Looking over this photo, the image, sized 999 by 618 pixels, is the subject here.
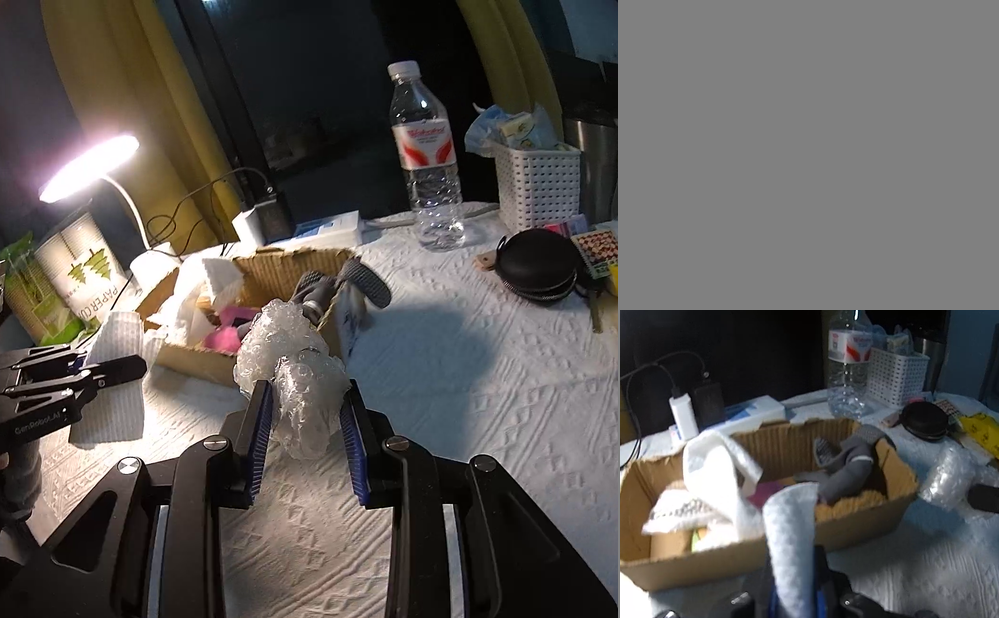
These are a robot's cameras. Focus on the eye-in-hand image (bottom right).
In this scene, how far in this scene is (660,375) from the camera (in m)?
0.587

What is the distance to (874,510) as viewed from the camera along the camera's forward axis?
6.86 inches

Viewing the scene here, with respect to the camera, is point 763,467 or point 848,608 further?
point 763,467

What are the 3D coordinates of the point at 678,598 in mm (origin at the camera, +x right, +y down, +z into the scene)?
(-115, 115, 164)

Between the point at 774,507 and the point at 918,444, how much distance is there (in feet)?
1.083

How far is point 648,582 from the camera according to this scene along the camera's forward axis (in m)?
0.147

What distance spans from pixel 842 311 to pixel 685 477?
32.3cm

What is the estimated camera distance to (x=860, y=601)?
73 millimetres

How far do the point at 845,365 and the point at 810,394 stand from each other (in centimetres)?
14.0

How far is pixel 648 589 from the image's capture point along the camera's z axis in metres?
0.156

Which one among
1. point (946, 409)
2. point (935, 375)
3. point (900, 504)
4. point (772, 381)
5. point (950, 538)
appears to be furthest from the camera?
point (772, 381)

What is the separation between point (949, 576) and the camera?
190 mm

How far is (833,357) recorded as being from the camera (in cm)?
36.1

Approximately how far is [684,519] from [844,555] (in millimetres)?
147

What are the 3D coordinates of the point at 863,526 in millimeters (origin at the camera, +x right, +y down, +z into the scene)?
(45, 51, 191)

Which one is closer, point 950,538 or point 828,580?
point 828,580

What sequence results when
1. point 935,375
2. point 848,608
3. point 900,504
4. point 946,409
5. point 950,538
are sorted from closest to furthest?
point 848,608 < point 900,504 < point 950,538 < point 946,409 < point 935,375

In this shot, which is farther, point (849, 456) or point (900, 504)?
point (849, 456)

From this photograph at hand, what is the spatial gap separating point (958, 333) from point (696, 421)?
2057 millimetres

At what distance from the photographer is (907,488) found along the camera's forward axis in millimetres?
207

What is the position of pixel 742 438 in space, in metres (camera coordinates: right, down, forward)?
(-0.069, -0.028, 0.246)

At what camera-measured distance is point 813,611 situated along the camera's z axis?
76 millimetres

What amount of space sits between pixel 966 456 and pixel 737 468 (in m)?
0.183
